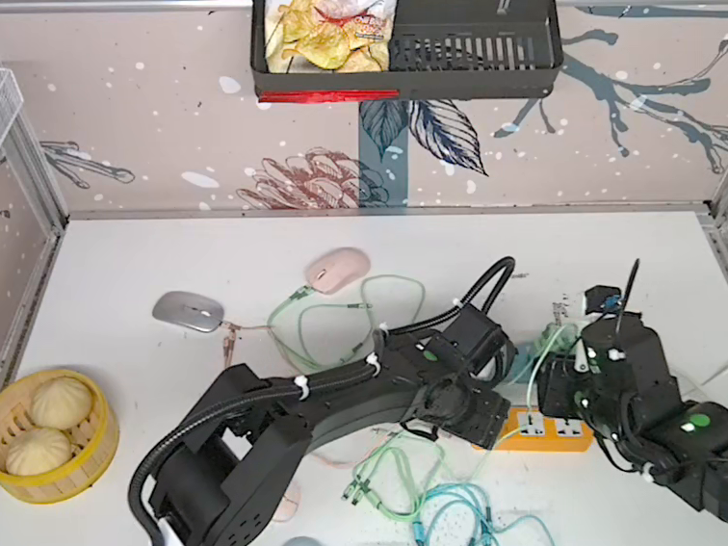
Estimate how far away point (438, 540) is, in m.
0.87
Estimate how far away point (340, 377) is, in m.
0.62
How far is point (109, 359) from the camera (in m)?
1.05
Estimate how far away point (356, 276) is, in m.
1.14
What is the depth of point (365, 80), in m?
0.91
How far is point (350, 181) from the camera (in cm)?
123.3
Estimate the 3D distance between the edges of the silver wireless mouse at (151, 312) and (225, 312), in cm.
11.8
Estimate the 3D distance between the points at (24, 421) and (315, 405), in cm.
57.4
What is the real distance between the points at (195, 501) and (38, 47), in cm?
81.0
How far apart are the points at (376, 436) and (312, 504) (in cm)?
12.5
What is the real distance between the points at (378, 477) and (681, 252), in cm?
65.8
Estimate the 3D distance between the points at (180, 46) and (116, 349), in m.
0.47
